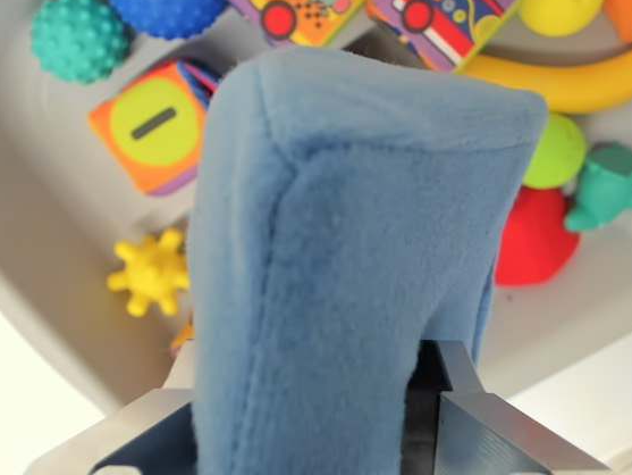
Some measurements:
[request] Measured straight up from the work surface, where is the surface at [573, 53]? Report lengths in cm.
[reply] 0.0
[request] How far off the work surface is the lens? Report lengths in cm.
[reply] 49.2
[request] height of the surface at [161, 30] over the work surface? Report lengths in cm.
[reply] 6.0
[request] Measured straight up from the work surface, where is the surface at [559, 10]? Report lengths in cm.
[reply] 5.1
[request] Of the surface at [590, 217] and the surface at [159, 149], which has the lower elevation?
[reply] surface at [590, 217]
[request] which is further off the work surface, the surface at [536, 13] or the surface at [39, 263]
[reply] surface at [39, 263]
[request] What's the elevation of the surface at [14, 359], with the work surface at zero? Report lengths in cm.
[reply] 0.0
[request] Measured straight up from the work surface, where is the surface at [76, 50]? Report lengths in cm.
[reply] 5.4
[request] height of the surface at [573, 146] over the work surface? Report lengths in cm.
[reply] 5.0
